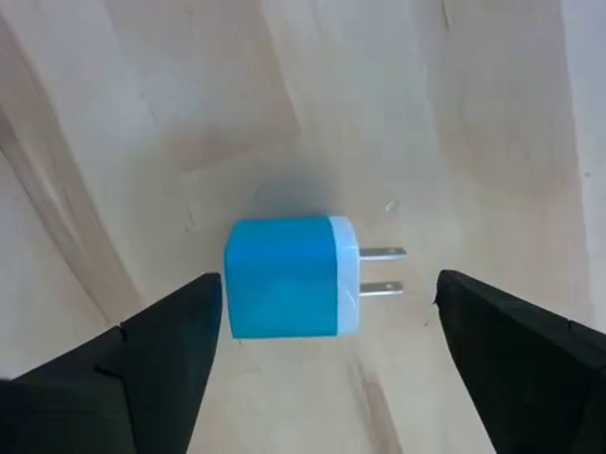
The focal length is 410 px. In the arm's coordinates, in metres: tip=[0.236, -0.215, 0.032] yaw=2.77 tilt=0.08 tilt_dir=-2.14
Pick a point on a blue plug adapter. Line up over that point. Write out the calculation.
Blue plug adapter: pixel (289, 279)
Going straight down, the gripper lands at: (337, 284)
Error right in the picture ≈ -0.013 m
Error up in the picture ≈ 0.001 m
Picture right, in the arm's axes = (cos(yaw), sin(yaw)) = (cos(2.77), sin(2.77)) = (-0.932, 0.363)
Picture up, in the arm's axes = (-sin(yaw), cos(yaw)) = (-0.363, -0.932)
Move = error right × picture right + error up × picture up = -0.013 × (-0.932, 0.363) + 0.001 × (-0.363, -0.932) = (0.012, -0.006) m
Target = tip + move = (0.236, -0.215) + (0.012, -0.006) = (0.248, -0.221) m
Length of the move = √(0.012² + (-0.006)²) = 0.013 m
Lined up to begin with (within 0.02 m)? 0.013 < 0.02, so yes
